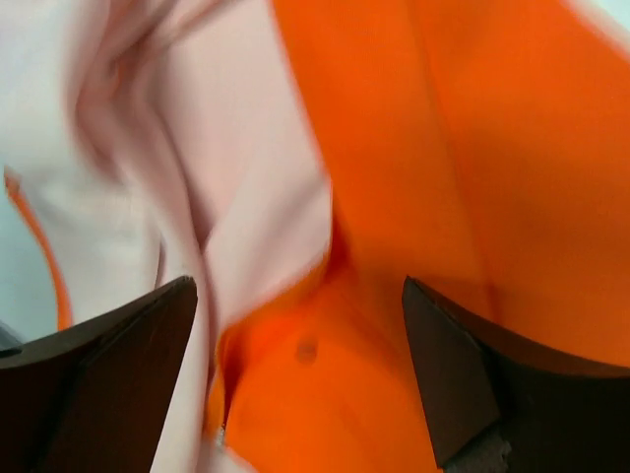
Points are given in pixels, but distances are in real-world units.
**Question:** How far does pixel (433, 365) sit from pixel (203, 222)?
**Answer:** 9.8 inches

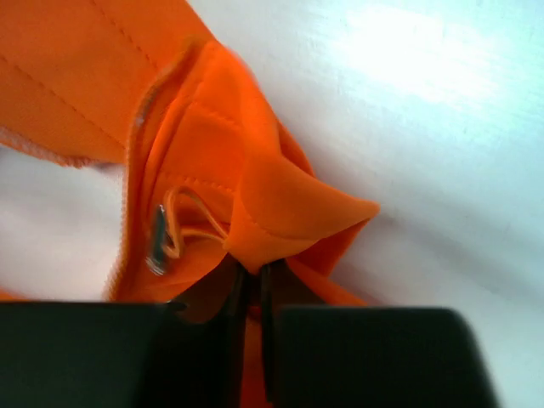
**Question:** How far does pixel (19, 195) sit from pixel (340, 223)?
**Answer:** 11.8 inches

